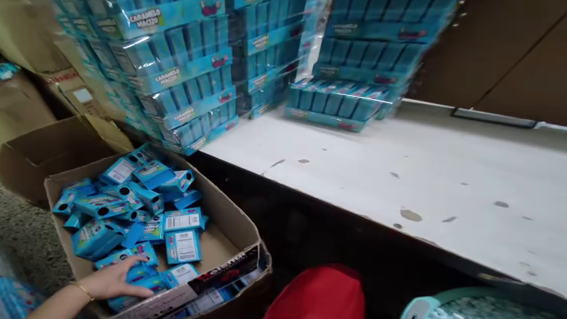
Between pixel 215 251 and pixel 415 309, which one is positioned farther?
pixel 215 251

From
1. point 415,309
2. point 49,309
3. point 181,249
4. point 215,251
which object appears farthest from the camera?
point 215,251

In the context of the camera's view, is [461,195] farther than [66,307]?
Yes

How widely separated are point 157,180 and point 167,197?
0.077m

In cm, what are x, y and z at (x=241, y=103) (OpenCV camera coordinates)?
(-11.9, -19.0, 69.6)

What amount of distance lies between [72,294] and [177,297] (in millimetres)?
178

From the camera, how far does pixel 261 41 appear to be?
616 millimetres

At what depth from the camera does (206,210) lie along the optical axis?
0.604m

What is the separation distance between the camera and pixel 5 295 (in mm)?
424

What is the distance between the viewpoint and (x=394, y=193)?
52.1 cm

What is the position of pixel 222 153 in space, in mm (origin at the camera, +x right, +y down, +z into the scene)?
(-152, -21, 604)

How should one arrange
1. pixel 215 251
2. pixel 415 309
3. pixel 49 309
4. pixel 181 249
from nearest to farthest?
pixel 49 309
pixel 415 309
pixel 181 249
pixel 215 251

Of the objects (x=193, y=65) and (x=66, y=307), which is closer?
(x=66, y=307)

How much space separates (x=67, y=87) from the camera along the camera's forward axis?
156.3 cm

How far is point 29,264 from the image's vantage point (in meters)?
0.832

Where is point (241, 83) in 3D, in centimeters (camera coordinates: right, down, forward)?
(-11.1, -23.6, 65.8)

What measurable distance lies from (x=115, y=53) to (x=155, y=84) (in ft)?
0.272

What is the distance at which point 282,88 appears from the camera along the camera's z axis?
0.789 metres

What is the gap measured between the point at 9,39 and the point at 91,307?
1980 mm

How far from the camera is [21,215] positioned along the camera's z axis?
1.086 meters

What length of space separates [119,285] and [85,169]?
1.616 ft

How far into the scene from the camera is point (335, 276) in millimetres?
481

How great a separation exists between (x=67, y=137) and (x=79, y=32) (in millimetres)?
829
